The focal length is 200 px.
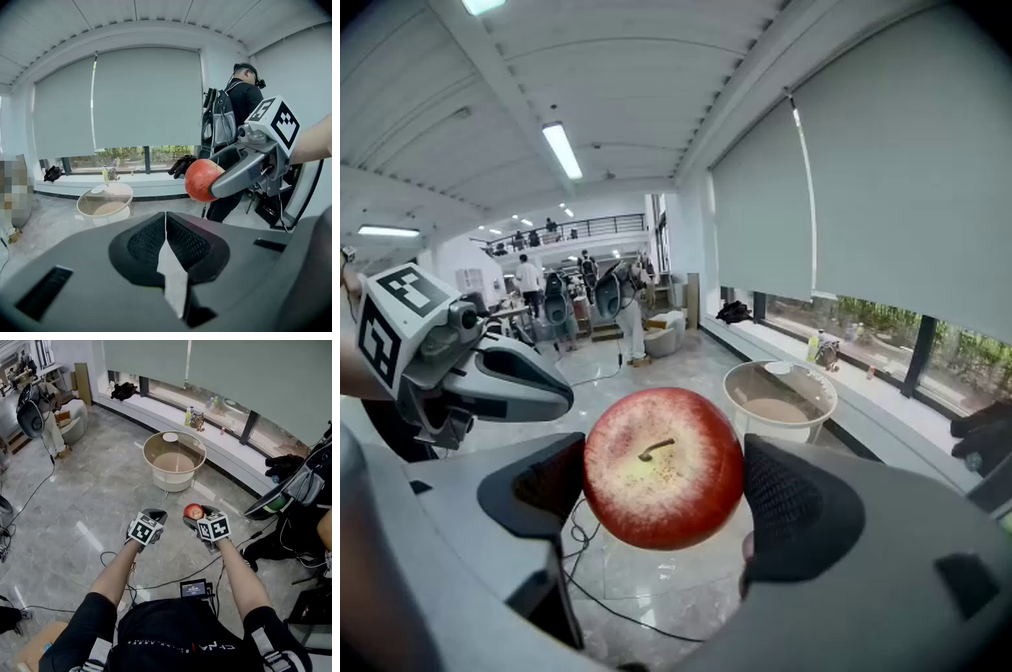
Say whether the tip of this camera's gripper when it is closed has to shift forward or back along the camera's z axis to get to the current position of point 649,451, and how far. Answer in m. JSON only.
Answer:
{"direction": "back", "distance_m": 0.041}

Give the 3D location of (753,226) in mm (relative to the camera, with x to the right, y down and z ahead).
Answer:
(880, -1233, 2024)

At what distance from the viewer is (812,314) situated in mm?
1713

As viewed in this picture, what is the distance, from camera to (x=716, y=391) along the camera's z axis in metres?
1.88

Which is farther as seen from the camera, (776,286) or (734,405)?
(776,286)

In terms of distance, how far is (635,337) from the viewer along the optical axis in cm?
232.2

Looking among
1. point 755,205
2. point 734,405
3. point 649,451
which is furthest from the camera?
point 755,205

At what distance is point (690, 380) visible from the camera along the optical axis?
6.797ft

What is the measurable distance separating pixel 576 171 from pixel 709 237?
6.938 ft

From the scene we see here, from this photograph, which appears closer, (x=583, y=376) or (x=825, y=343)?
(x=825, y=343)

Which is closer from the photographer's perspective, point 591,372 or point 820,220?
point 820,220

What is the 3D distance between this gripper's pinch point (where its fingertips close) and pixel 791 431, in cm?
116.7

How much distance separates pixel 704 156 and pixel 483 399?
342.8cm

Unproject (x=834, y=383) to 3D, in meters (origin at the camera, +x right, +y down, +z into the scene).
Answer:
(1.070, 0.309, 1.140)

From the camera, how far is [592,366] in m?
2.49

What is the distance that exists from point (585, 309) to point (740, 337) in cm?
288.3

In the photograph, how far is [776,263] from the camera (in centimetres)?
182.9

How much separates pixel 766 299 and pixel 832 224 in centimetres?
123.6

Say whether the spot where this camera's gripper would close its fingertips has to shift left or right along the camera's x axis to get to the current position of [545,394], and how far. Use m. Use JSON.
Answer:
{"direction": "left", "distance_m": 0.089}

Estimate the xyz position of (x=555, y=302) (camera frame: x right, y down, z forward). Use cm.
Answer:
(-176.0, -50.0, 260.2)

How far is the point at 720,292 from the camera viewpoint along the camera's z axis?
3.21 meters

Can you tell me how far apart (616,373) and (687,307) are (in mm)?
2307

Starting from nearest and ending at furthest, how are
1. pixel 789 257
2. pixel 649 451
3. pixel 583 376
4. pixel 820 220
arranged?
pixel 649 451 → pixel 820 220 → pixel 789 257 → pixel 583 376

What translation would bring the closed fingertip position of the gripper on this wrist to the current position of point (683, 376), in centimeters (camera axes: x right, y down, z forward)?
(9.8, 39.3, 208.2)

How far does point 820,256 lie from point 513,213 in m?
4.92

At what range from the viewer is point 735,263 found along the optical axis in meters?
2.54

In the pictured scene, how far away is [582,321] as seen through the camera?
360.9 centimetres
